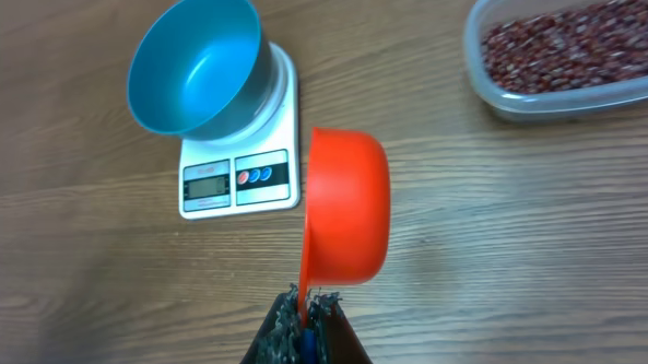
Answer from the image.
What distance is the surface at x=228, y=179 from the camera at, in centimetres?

~40.0 centimetres.

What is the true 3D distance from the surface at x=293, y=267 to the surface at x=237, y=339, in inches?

~3.7 inches.

